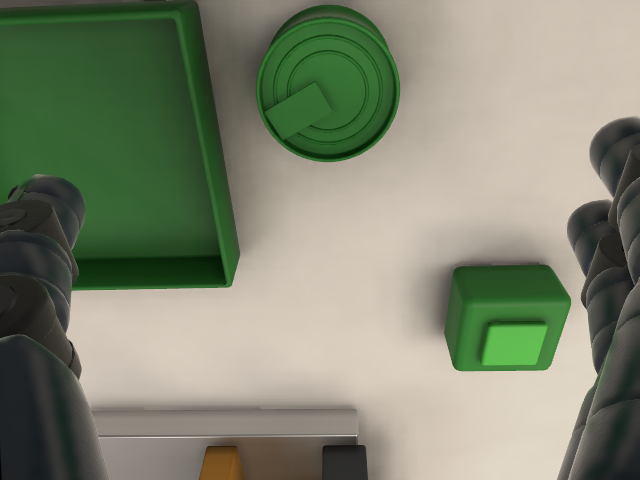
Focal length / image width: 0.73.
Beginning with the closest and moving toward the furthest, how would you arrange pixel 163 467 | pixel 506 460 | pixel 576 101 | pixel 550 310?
1. pixel 576 101
2. pixel 550 310
3. pixel 163 467
4. pixel 506 460

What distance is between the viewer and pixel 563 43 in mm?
200

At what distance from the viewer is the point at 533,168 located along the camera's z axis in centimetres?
23.2

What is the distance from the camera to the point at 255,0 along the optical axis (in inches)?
7.62

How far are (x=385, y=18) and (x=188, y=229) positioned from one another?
0.465ft

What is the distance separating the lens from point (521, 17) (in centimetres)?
19.5

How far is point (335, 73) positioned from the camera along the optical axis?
0.18 meters

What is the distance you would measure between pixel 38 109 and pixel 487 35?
202mm

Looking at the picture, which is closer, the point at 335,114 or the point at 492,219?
the point at 335,114

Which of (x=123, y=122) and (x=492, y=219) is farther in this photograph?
(x=492, y=219)

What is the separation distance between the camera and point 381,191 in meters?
0.24

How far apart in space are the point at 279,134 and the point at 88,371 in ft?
0.77

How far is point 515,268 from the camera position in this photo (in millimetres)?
259

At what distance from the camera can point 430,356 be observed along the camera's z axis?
1.010 feet

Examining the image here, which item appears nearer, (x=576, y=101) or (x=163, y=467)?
(x=576, y=101)

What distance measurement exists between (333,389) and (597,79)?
23.9 centimetres

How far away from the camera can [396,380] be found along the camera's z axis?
32.2cm

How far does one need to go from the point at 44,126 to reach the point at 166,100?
0.06 meters

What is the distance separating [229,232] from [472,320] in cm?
13.2

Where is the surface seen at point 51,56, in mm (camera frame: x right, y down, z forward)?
(-116, -79, 205)

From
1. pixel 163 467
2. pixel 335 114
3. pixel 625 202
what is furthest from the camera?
pixel 163 467

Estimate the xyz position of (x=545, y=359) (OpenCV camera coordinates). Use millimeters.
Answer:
(123, 65, 260)

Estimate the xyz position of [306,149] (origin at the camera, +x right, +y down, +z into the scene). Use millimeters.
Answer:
(-6, -38, 199)
